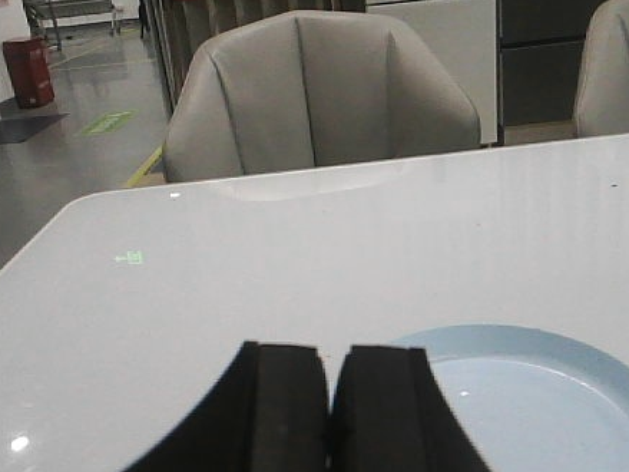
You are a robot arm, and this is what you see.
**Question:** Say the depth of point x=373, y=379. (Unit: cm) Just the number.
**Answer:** 10.3

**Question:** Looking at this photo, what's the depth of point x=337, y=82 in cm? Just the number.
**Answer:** 118.0

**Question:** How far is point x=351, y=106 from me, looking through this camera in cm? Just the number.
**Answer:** 117.6

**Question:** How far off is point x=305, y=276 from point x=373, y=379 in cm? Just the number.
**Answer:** 51.2

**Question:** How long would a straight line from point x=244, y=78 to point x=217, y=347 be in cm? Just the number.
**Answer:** 72.8

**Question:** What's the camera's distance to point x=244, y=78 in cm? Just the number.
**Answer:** 115.7

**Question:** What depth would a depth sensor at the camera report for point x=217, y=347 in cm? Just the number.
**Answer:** 51.6

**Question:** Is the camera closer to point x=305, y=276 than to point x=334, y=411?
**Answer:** No

